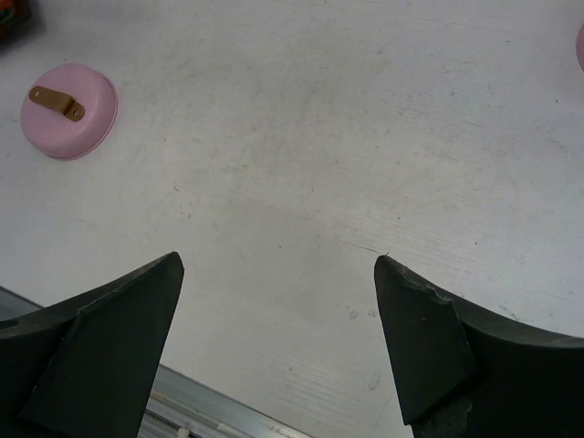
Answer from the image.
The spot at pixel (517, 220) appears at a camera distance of 0.283 m.
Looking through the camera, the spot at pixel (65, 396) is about 0.075 m away.
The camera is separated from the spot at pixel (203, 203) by 0.346 m.
